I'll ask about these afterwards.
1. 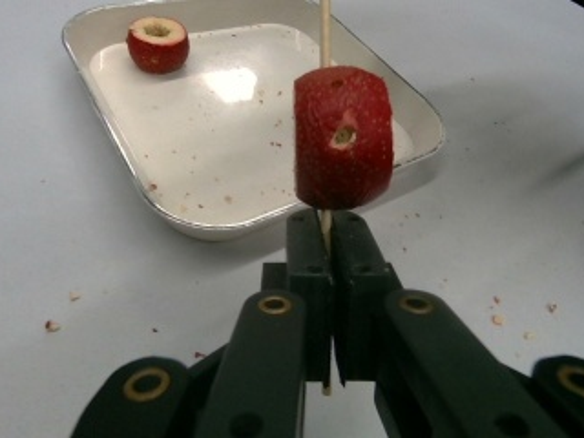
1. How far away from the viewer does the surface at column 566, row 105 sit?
276 millimetres.
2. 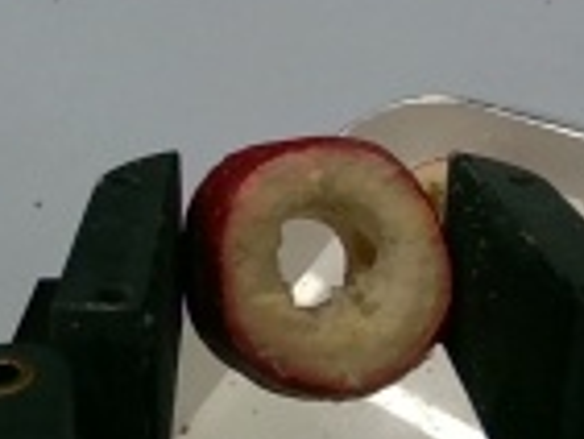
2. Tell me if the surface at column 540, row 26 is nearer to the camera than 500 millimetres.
Yes.
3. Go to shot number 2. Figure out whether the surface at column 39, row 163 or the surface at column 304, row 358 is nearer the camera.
The surface at column 304, row 358.
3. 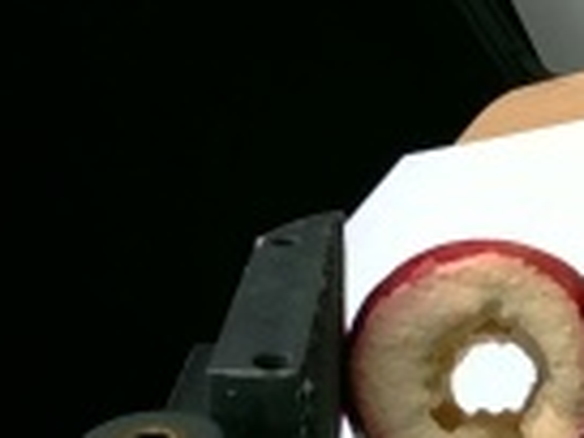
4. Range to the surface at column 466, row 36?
1430 millimetres.
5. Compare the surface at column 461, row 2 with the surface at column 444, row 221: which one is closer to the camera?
The surface at column 444, row 221.
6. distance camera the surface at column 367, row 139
1437 millimetres.
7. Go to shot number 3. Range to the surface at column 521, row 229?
445 millimetres.
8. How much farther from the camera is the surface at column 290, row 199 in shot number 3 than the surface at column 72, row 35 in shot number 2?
976 millimetres.
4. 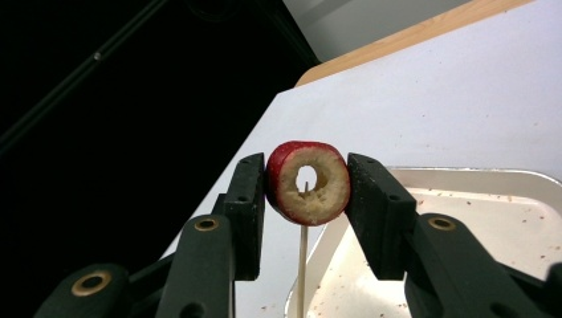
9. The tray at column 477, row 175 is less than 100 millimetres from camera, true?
No.
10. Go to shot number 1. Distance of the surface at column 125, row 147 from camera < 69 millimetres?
No.
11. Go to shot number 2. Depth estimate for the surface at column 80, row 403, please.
73 millimetres.
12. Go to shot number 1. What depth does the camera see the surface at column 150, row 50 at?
185 millimetres.
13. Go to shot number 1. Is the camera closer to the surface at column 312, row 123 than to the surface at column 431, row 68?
Yes.
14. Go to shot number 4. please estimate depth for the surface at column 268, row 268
288 millimetres.
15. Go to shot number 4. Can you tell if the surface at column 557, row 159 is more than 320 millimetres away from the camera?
No.
